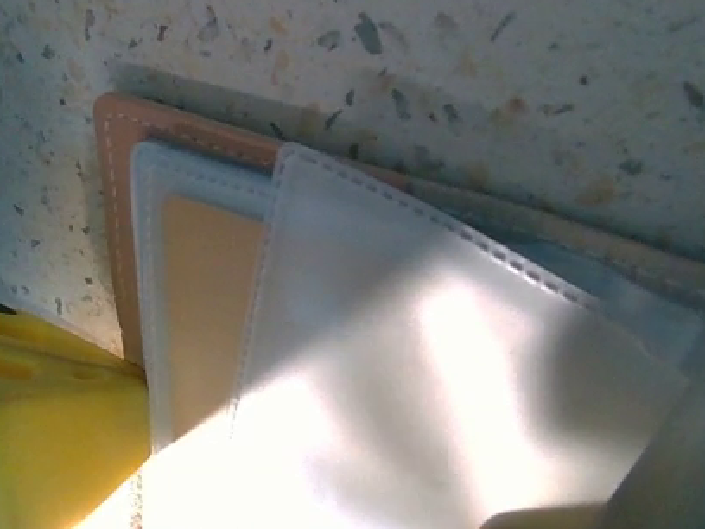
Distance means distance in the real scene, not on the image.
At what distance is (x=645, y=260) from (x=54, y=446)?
0.092m

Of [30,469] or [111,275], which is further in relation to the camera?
[111,275]

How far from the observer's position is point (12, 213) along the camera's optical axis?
14.5 centimetres

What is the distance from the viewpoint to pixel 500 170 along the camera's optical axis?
0.082m

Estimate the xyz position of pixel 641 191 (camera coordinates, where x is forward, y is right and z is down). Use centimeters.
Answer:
(7.4, 3.1, -0.8)

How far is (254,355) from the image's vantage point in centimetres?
10.5

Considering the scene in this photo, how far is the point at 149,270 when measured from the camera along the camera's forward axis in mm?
114

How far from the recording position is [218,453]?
11.8 centimetres

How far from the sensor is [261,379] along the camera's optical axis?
0.345 ft

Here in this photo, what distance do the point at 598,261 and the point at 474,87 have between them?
0.082 ft

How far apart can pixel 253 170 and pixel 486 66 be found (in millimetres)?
36

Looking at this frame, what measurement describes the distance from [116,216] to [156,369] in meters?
0.029

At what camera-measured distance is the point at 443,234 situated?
0.080m

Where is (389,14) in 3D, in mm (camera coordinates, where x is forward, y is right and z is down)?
(84, 4, -30)

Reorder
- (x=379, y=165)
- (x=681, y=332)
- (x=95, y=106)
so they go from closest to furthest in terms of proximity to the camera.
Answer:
(x=681, y=332) → (x=379, y=165) → (x=95, y=106)

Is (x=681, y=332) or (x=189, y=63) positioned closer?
(x=681, y=332)

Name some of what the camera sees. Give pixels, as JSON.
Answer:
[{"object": "clear plastic sleeve", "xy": [424, 395]}]

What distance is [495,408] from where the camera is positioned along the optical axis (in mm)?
82
